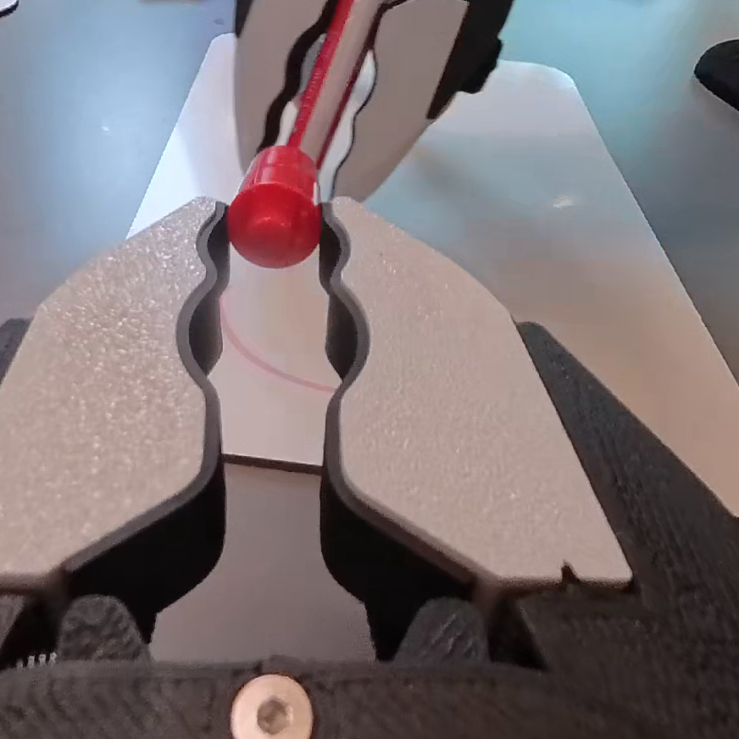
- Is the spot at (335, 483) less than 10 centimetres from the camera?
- Yes.
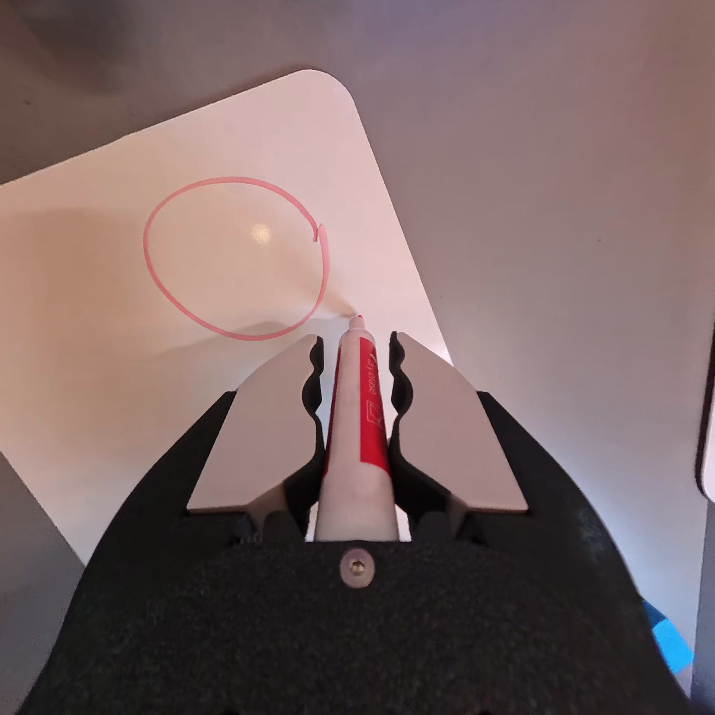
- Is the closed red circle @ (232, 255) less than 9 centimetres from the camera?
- No.
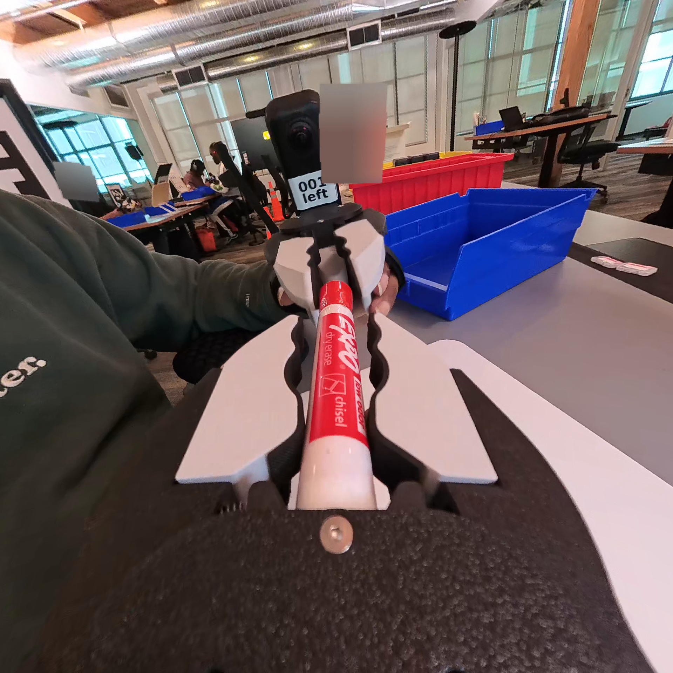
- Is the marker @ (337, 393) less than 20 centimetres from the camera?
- Yes.
